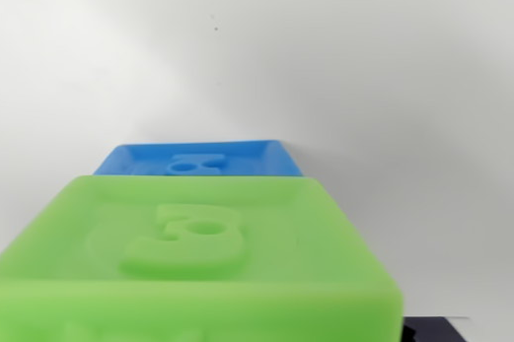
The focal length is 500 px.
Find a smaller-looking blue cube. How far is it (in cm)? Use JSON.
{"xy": [258, 157], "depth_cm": 15.0}
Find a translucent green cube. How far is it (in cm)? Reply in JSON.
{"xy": [160, 303], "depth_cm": 6.6}
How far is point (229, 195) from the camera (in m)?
0.10
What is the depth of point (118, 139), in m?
0.16
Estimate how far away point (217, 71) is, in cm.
15.6
